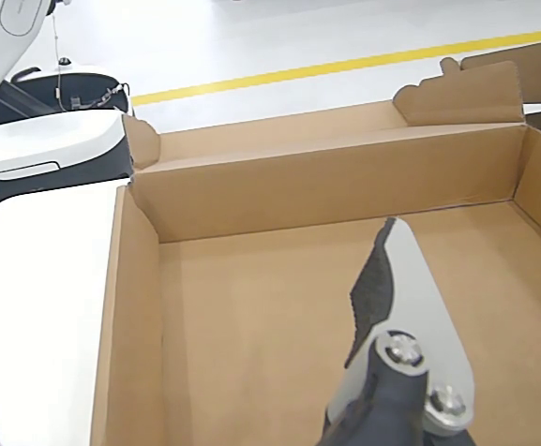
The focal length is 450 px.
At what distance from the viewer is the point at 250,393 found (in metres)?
0.282

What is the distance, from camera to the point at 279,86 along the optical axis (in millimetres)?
2067

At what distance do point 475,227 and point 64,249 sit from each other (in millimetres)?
340

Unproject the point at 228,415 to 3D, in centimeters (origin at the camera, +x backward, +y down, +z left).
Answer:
(-27.0, 11.4, 2.4)

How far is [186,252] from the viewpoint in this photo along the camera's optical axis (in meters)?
0.368

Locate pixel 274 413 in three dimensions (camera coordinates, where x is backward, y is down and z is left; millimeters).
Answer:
(-274, 111, -2)

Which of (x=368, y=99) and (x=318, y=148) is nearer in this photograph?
(x=318, y=148)

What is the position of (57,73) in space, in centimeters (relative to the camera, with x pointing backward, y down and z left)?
(-144.1, -53.3, 73.7)

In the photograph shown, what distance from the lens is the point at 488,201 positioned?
41.0 centimetres

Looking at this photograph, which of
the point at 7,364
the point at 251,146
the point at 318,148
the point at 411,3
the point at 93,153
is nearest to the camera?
the point at 7,364

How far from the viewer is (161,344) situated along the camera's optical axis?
30.1 cm

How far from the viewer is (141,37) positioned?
100.37 inches

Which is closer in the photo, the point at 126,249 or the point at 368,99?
the point at 126,249

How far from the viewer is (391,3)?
8.827 ft

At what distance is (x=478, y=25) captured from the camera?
2.442 meters

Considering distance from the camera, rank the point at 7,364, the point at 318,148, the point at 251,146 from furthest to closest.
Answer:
1. the point at 251,146
2. the point at 318,148
3. the point at 7,364

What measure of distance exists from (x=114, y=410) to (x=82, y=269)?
0.188 metres

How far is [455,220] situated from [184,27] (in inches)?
101.67

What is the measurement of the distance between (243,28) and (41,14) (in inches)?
63.87

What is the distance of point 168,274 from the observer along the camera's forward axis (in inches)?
13.79

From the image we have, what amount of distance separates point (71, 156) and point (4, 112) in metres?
0.325

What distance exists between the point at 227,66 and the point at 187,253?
2.044 m

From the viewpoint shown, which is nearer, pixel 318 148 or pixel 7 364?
pixel 7 364
